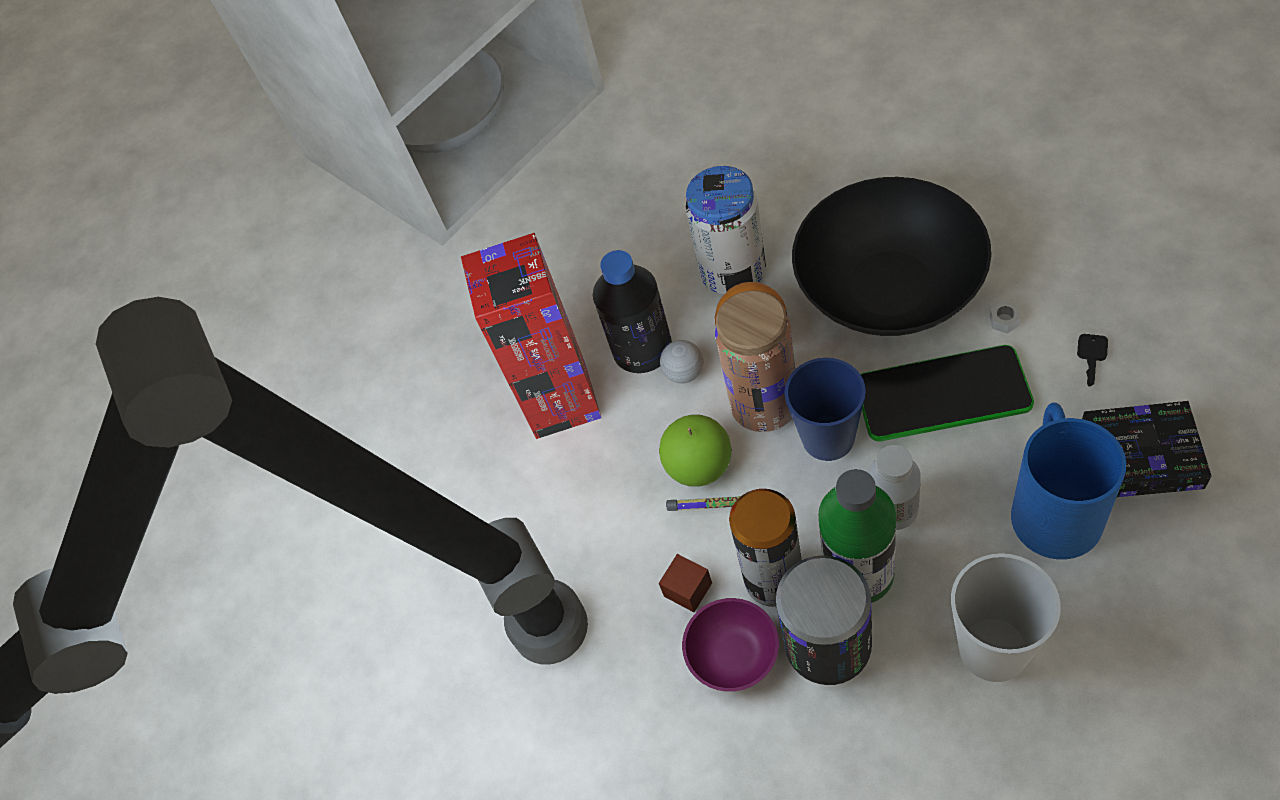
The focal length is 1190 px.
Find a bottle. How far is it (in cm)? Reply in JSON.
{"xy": [898, 482], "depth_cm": 100.2}
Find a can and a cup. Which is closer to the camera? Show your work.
Can: at (764, 541), depth ≈ 93.6 cm
Cup: at (826, 402), depth ≈ 111.6 cm
Comparison: 93.6 < 111.6
Answer: can
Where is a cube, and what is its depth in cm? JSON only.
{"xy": [685, 582], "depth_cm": 104.0}
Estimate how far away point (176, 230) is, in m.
1.41
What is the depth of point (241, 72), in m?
1.54
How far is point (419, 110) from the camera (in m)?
1.42
